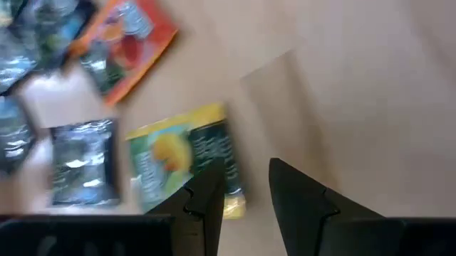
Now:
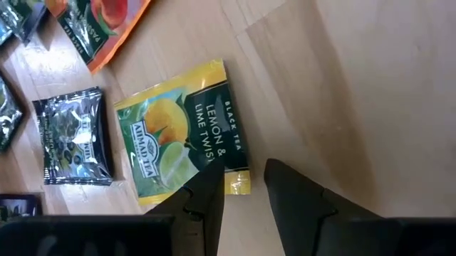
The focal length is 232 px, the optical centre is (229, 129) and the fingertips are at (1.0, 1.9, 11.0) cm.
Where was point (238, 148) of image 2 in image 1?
[234, 176]
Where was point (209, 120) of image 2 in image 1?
[209, 152]
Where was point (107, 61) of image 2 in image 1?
[122, 97]
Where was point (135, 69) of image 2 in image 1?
[146, 105]
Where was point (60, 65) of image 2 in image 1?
[77, 97]
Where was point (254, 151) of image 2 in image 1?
[247, 179]
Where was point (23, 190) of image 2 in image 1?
[27, 211]
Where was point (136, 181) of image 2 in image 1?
[141, 204]
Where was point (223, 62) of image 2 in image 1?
[221, 105]
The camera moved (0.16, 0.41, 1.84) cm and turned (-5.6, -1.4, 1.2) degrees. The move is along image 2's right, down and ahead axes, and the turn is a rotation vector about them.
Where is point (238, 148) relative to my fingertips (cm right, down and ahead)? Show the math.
Match in image 1: (234, 176)
Lens distortion: small
Without the rotation = (234, 176) rotated by (5.6, 1.4, -1.2) degrees = (240, 153)
Parallax in y = 153 − 148 = 5 px, too small to triangulate
Estimated depth ≈ 10.1 cm
Right of the camera = (x − centre x) × depth / focal length = (238 − 229) × 10.1 / 232 = 0.4 cm
Down from the camera = (y − centre y) × depth / focal length = (148 − 129) × 10.1 / 232 = 0.8 cm
From the fingertips = (right, down, depth) − fingertips = (0.4, 0.8, 10.1) − (1.0, 1.9, 11.0) = (-0.6, -1.1, -0.9) cm
Between the fingers? maybe
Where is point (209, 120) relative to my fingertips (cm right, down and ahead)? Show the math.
Match in image 1: (209, 152)
Lens distortion: small, but the shift is too small to rely on once the turn is undone
Estimated depth ≈ 10.5 cm
Right of the camera = (x − centre x) × depth / focal length = (209 − 229) × 10.5 / 232 = -0.9 cm
Down from the camera = (y − centre y) × depth / focal length = (120 − 129) × 10.5 / 232 = -0.4 cm
From the fingertips = (right, down, depth) − fingertips = (-0.9, -0.4, 10.5) − (1.0, 1.9, 11.0) = (-1.9, -2.3, -0.5) cm
Between the fingers? no
